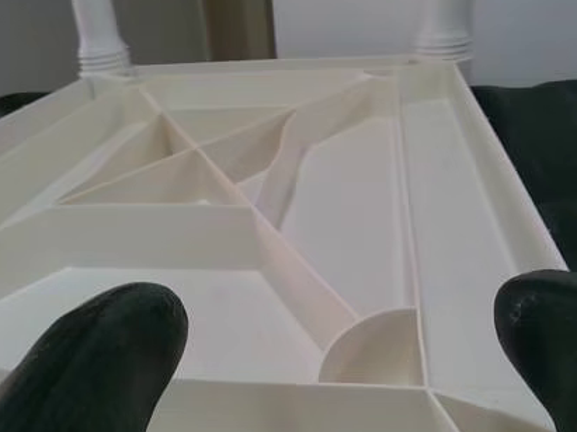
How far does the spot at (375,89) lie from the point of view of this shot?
The z-distance from the camera to the spot at (375,89) is 47.1cm.
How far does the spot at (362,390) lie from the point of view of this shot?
The z-distance from the camera to the spot at (362,390) is 13.2cm.
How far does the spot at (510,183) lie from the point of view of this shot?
The z-distance from the camera to the spot at (510,183) is 24.3cm.
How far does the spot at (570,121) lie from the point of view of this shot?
The z-distance from the camera to the spot at (570,121) is 41.9cm.
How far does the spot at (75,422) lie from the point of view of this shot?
The z-distance from the camera to the spot at (75,422) is 6.3cm.
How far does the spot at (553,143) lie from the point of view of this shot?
The z-distance from the camera to the spot at (553,143) is 37.7cm.
